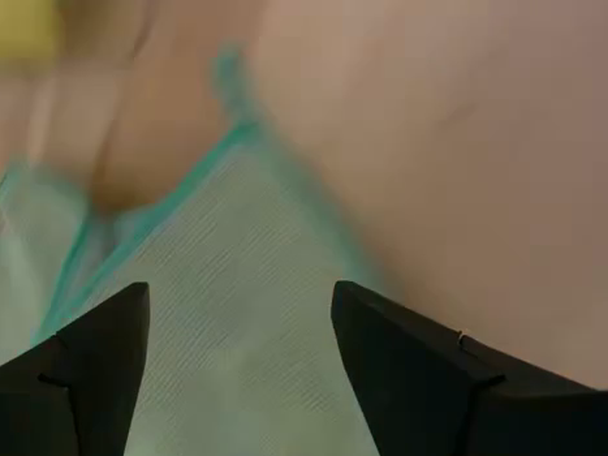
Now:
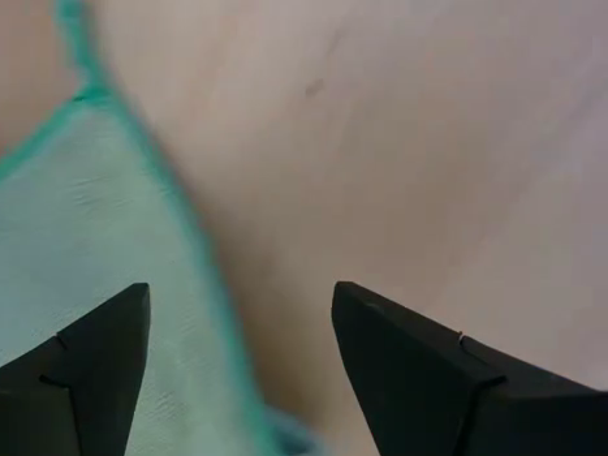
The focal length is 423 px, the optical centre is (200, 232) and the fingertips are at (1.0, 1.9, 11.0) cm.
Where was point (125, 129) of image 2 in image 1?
[276, 159]
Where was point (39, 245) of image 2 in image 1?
[203, 270]
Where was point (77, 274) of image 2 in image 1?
[235, 294]
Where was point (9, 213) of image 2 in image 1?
[179, 244]
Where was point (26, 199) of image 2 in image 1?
[192, 230]
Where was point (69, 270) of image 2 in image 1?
[228, 291]
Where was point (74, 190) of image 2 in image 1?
[232, 218]
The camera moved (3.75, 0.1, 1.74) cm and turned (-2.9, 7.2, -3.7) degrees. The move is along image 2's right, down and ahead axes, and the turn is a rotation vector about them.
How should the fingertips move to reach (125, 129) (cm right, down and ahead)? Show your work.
Match in image 1: (276, 159)
Lens distortion: small
Corrected for the turn = (276, 159) rotated by (2.9, -7.2, 3.7) degrees = (228, 141)
Parallax in x = 228 - 125 = 103 px
Pixels from centre = 228 - 200 = 28 px
Depth = (focal length * move right - pixels from centre * move ahead) / parallax = (423 * 3.75 - 28 * 1.74) / 103 = (1586.25 - 48.72) / 103 = 1537.53 / 103 = 14.9 cm
Right of the camera = (x - centre x) * depth / focal length = (125 - 200) * 14.9 / 423 = -2.6 cm
Down from the camera = (y - centre y) * depth / focal length = (129 - 232) * 14.9 / 423 = -3.6 cm
From the fingertips = (right, down, depth) - fingertips = (-2.6, -3.6, 14.9) - (1.0, 1.9, 11.0) = (-3.6, -5.5, 3.9) cm
If I closed now, would that point be between the fingertips? no
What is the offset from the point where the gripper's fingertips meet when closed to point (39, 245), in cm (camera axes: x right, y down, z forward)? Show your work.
Match in image 1: (203, 270)
Lens distortion: small
Corrected for the turn = (203, 270) rotated by (2.9, -7.2, 3.7) degrees = (148, 247)
Parallax in x = 148 - 39 = 109 px
Pixels from centre = 148 - 200 = -52 px
Depth = (focal length * move right - pixels from centre * move ahead) / parallax = (423 * 3.75 - (-52) * 1.74) / 109 = (1586.25 - (-90.48)) / 109 = 1676.73 / 109 = 15.4 cm
Right of the camera = (x - centre x) * depth / focal length = (39 - 200) * 15.4 / 423 = -5.9 cm
Down from the camera = (y - centre y) * depth / focal length = (245 - 232) * 15.4 / 423 = 0.5 cm
From the fingertips = (right, down, depth) - fingertips = (-5.9, 0.5, 15.4) - (1.0, 1.9, 11.0) = (-6.9, -1.4, 4.4) cm
If I closed now, would that point be between the fingertips? no
